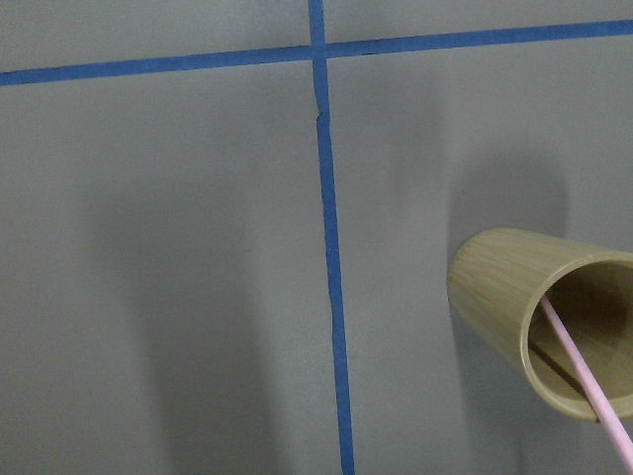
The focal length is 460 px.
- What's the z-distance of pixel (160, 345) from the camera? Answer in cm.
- 34cm
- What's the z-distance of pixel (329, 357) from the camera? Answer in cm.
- 34cm
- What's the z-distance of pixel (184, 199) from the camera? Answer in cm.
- 33cm
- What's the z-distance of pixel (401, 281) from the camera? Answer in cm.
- 34cm
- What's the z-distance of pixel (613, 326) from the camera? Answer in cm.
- 26cm
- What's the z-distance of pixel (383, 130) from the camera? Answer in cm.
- 33cm
